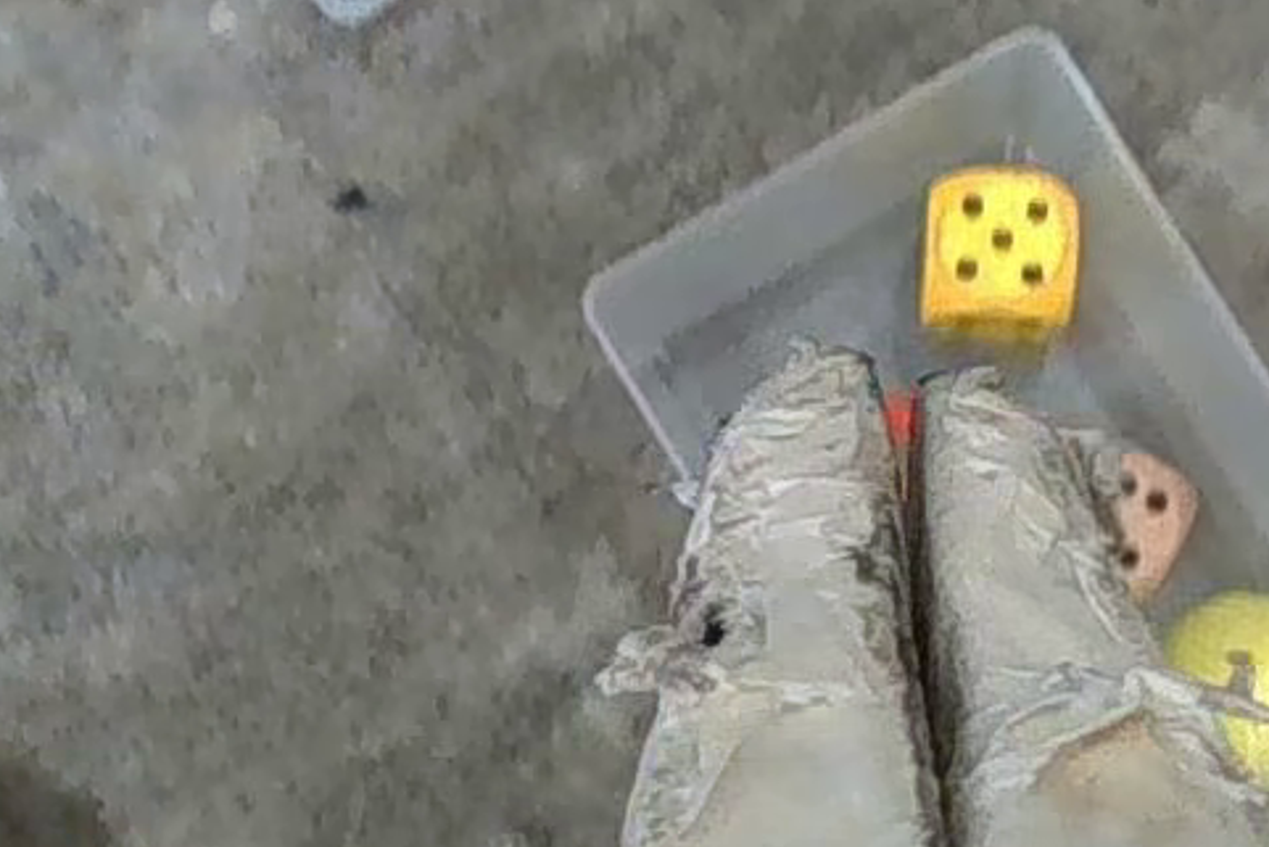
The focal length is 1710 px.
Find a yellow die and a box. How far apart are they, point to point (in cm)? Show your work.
Yellow die: at (1001, 254), depth ~ 57.4 cm
Box: at (769, 323), depth ~ 62.9 cm
Offset across the image ~ 7.9 cm
Depth offset = 62.9 - 57.4 = 5.5 cm
Distance = sqrt(offset across the image**2 + depth offset**2) = sqrt(7.9**2 + 5.5**2) = 9.6 cm
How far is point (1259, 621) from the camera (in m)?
0.552
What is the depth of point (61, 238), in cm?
65.1
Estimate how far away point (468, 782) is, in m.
0.617
